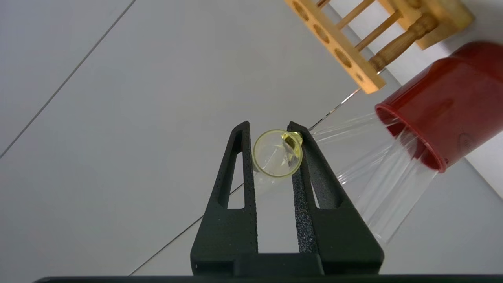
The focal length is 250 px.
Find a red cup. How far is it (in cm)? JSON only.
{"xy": [444, 102], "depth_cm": 19.9}
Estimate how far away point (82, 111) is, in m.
0.509
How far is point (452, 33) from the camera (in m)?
0.210
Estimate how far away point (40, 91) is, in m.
0.504
